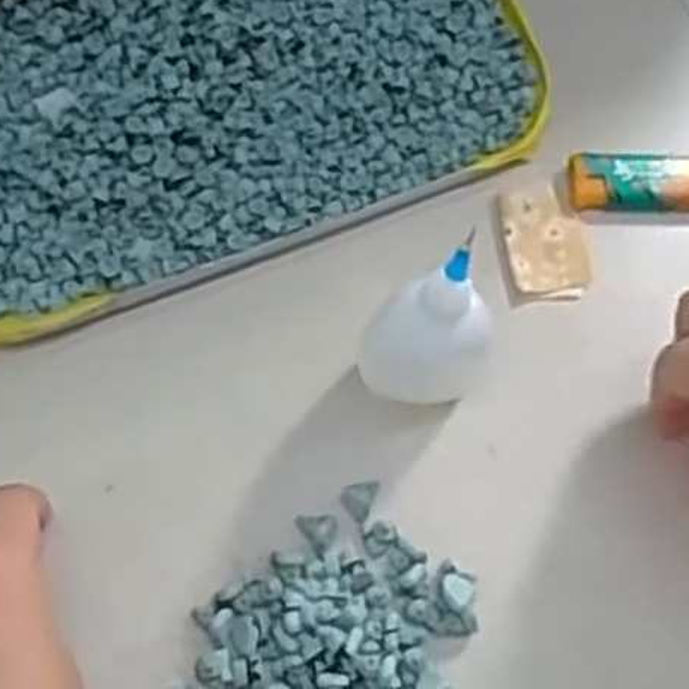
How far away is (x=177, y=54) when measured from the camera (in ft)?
1.511

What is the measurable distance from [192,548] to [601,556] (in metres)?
0.145

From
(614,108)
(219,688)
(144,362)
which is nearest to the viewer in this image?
(219,688)

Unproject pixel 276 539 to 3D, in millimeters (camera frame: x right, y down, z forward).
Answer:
(-24, 68, 418)

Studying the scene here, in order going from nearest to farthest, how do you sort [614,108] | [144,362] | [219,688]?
1. [219,688]
2. [144,362]
3. [614,108]

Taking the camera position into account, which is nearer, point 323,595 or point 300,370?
point 323,595

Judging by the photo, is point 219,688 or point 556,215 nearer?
point 219,688

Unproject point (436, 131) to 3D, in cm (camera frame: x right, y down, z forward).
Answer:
(3.8, -8.7, 47.7)

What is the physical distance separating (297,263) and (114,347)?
0.077 meters

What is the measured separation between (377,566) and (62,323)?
14.5cm

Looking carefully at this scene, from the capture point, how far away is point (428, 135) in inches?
18.70

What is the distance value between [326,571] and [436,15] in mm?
235

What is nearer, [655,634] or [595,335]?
[655,634]

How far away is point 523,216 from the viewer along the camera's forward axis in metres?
0.475

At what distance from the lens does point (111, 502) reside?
16.55 inches

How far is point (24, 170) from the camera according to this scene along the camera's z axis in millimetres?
436

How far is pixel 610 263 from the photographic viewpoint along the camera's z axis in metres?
0.473

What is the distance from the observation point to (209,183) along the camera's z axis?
45.2 centimetres

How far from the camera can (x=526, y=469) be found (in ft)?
1.436

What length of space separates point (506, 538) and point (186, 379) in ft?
0.424

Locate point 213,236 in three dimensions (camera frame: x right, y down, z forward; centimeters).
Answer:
(-5.0, -4.2, 44.6)

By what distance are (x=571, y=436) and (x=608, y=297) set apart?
6.1 centimetres

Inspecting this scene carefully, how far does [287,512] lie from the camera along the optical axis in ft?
1.388
